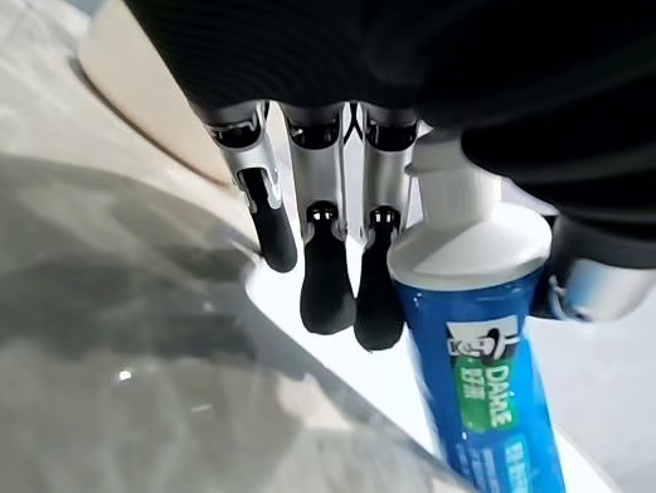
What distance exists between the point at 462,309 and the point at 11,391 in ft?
0.36

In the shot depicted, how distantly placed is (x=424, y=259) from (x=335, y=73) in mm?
65

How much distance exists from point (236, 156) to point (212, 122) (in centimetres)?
1.8

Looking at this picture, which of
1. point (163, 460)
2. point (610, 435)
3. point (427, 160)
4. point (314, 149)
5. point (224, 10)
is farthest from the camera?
point (610, 435)

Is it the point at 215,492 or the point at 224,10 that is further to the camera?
the point at 215,492

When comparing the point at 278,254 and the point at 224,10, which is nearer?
the point at 224,10

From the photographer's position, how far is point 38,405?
0.08 meters

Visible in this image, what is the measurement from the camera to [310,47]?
0.229 feet

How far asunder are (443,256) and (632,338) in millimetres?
631

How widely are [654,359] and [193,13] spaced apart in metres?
0.75

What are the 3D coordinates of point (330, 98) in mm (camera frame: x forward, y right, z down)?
(83, 1, -30)

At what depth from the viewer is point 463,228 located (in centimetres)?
11.4

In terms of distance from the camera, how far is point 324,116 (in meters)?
0.12

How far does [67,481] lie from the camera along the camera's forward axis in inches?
2.85

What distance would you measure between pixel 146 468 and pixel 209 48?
0.279 feet

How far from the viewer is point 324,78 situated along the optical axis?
7.7cm

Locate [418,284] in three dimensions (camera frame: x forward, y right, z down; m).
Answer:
(0.122, 0.029, 0.012)

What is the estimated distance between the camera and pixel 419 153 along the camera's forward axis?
0.355 feet

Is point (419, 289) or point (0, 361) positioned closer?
point (0, 361)

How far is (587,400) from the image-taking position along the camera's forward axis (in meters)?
0.58

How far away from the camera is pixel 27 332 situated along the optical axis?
0.298 feet

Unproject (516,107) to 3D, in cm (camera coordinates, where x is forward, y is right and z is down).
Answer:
(5.5, 2.7, -2.0)

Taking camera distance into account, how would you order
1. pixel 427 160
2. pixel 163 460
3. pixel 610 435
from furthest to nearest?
pixel 610 435, pixel 427 160, pixel 163 460
